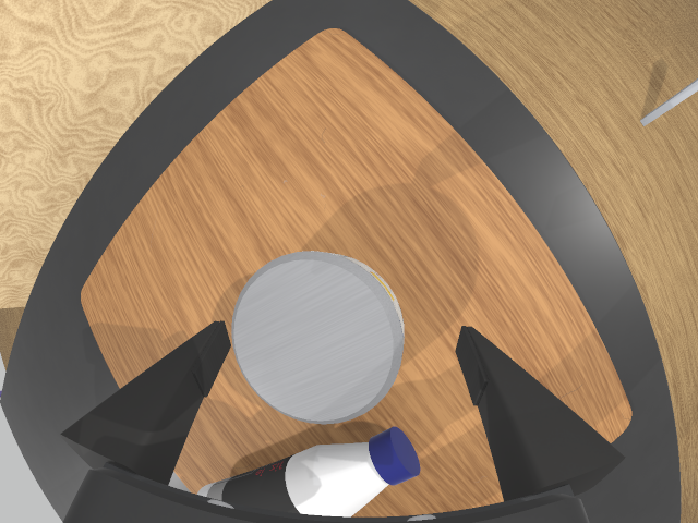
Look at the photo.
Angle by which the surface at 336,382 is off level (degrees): 0
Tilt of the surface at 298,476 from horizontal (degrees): 51
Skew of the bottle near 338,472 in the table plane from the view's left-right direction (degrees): 35
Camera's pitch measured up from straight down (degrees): 11
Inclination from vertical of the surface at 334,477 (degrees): 51
